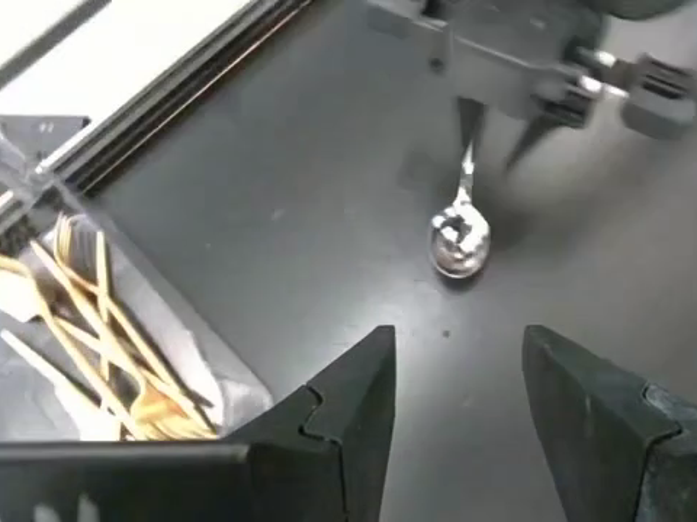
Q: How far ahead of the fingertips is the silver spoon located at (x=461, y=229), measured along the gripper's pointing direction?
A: 23.5 centimeters.
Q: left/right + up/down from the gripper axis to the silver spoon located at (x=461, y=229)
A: Right: 2.0 centimeters; down: 3.7 centimeters.
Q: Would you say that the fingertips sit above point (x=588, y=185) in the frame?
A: No.
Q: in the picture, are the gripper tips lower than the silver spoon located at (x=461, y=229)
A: Yes.
